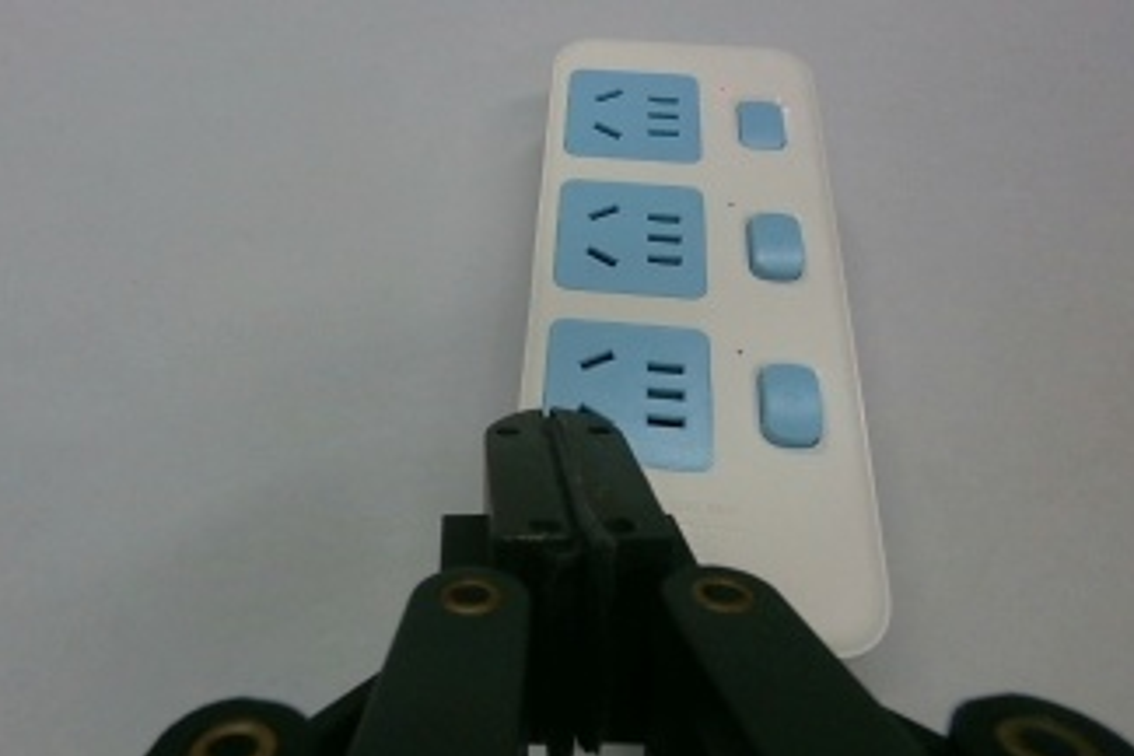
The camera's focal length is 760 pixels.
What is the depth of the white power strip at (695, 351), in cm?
17.3
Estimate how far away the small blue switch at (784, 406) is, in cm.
16.7
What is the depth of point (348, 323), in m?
0.20
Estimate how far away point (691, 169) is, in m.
0.19
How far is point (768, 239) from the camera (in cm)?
17.6
